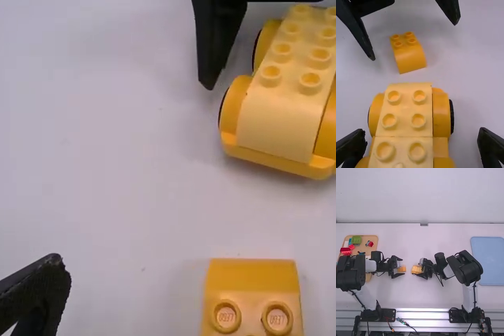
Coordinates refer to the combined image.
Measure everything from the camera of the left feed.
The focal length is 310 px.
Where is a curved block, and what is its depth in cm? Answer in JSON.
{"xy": [254, 304], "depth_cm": 9.8}
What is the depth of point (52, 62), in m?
0.230
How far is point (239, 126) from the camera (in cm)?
13.2
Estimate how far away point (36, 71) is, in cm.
22.6
